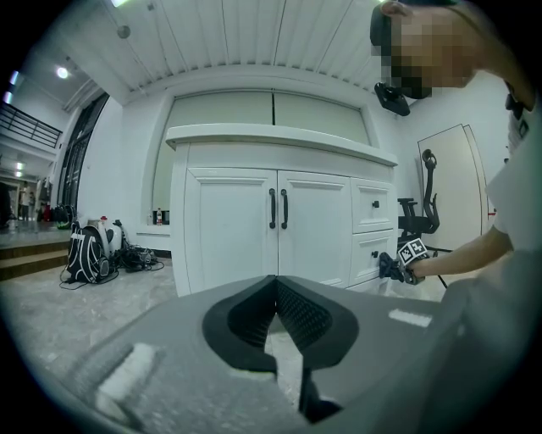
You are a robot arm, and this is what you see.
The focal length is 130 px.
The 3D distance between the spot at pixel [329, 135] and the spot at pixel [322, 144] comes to 5 cm.
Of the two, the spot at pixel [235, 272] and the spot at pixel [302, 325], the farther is the spot at pixel [235, 272].
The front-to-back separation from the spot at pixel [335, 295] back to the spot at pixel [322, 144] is 32 cm.
